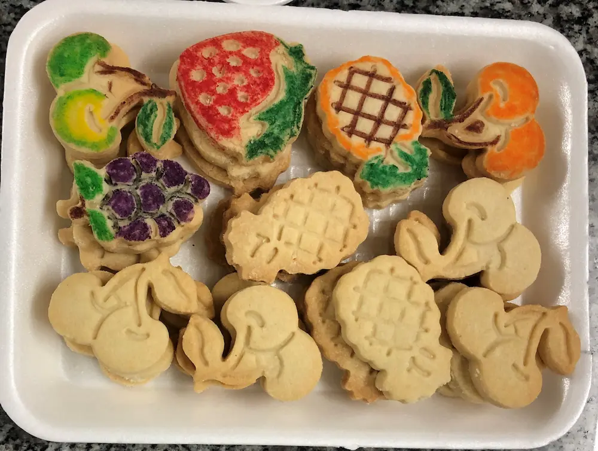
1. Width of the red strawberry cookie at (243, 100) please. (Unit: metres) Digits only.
0.050
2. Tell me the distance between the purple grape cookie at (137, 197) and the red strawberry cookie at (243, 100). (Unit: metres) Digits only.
0.057
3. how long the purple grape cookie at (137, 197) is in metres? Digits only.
0.054
